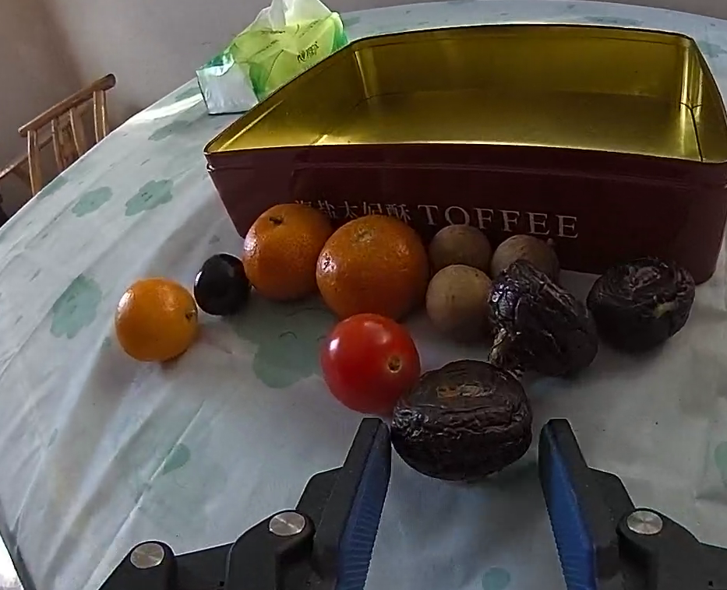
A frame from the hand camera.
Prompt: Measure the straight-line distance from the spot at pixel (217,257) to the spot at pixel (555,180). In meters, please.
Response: 0.143 m

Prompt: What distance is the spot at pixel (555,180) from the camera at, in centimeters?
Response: 14.8 cm

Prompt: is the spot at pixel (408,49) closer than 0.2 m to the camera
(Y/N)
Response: N

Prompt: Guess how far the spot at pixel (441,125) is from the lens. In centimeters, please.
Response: 28.4 cm

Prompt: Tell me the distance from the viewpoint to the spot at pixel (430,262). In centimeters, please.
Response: 17.0 cm

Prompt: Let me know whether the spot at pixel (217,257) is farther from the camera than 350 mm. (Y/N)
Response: N

